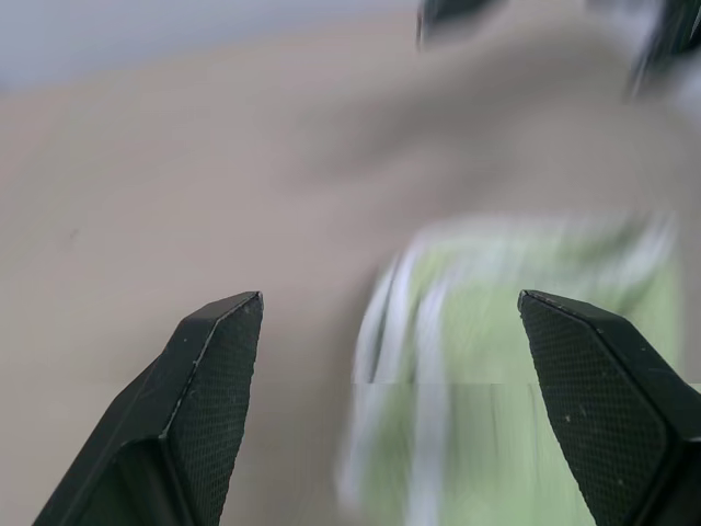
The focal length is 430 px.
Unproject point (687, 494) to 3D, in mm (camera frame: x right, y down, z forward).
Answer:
(44, 30, 56)

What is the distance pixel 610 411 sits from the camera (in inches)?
2.67

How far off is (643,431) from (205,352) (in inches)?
2.60

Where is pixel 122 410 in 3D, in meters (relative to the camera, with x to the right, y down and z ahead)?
(-0.032, 0.021, 0.061)

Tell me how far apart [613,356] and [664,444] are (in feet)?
0.047

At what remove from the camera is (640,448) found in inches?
2.42

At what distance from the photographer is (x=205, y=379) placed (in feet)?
0.223

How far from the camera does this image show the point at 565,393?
0.271ft

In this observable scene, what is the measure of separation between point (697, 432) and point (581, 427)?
2.3cm

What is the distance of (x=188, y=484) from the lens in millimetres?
61

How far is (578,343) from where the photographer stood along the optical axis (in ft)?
0.252

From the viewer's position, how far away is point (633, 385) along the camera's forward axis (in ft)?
0.207

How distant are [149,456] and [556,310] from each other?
7.6 centimetres

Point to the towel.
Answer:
(515, 363)

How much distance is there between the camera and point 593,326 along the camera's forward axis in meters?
0.074
